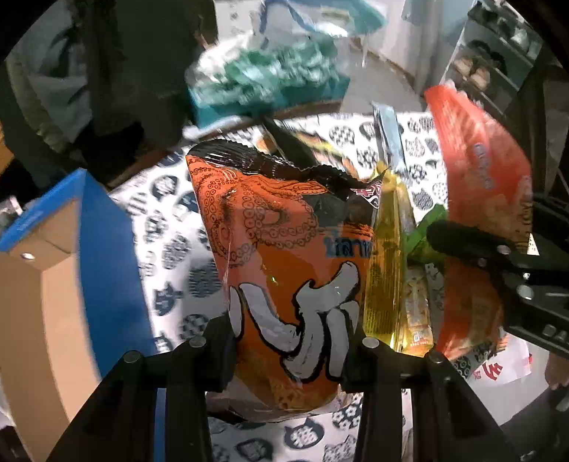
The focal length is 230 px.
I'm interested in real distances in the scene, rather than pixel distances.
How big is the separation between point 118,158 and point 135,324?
0.665m

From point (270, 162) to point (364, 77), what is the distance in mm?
1437

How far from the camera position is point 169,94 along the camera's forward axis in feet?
0.942

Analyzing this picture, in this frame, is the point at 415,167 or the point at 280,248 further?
the point at 415,167

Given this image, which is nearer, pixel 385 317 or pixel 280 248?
pixel 280 248

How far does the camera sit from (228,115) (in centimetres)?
36.6

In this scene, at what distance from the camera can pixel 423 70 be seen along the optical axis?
94.0cm

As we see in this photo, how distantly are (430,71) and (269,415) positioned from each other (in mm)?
1609

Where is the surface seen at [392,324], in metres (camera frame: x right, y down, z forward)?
(0.091, 0.078, 0.163)

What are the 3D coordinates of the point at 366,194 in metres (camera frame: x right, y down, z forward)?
(0.037, -0.017, 0.099)

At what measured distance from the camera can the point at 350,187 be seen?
10.0 centimetres

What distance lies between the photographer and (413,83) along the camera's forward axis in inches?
43.02

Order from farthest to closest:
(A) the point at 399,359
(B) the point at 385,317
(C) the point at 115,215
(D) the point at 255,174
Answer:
(C) the point at 115,215 > (B) the point at 385,317 > (D) the point at 255,174 > (A) the point at 399,359

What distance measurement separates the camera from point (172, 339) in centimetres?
18.7

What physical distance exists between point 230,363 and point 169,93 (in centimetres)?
38.8

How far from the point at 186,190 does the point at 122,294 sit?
0.137m

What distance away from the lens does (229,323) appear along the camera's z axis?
0.270 ft

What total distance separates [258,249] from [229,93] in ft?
1.168

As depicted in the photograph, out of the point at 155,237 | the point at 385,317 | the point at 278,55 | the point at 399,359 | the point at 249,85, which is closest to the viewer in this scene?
the point at 399,359

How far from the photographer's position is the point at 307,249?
78 mm

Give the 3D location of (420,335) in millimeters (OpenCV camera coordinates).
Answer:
(132, 100, 175)

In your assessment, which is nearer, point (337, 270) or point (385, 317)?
point (337, 270)

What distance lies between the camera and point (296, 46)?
1.056 ft
